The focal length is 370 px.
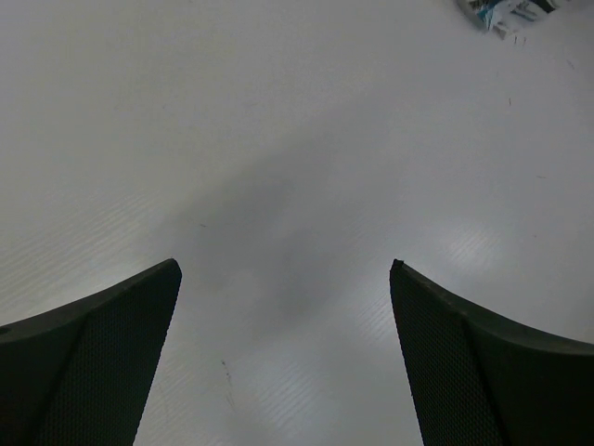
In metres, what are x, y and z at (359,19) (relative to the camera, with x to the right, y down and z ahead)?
(0.066, -0.217, 0.381)

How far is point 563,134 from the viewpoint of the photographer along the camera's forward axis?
448mm

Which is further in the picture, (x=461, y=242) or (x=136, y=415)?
(x=461, y=242)

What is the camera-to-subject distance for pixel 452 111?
0.40 metres

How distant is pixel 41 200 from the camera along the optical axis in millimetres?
285

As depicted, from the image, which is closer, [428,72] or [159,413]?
[159,413]

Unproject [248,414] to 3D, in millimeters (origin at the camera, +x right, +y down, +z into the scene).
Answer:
(-42, 163, 314)

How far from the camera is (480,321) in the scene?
87mm

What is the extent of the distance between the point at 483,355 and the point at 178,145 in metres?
0.30

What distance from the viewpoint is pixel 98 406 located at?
3.54 inches

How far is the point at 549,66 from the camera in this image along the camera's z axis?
0.45 m

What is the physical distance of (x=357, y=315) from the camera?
35.0 centimetres

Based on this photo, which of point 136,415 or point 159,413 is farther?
point 159,413

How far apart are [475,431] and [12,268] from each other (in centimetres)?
32.4

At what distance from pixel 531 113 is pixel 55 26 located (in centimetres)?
50.3

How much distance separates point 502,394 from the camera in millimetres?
67

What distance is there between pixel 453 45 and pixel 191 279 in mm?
381

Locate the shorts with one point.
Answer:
[515,11]
